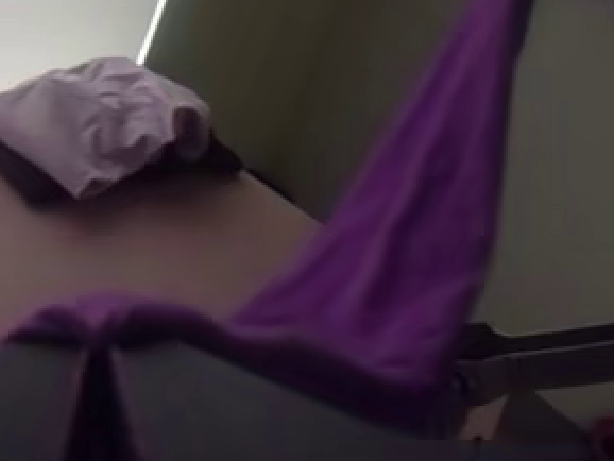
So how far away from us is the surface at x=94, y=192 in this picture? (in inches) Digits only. 31.4
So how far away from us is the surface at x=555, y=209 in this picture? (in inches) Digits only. 76.1
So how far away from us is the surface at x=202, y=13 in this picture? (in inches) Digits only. 59.0
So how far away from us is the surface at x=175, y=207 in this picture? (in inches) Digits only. 35.3
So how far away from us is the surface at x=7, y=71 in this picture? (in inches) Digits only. 42.3
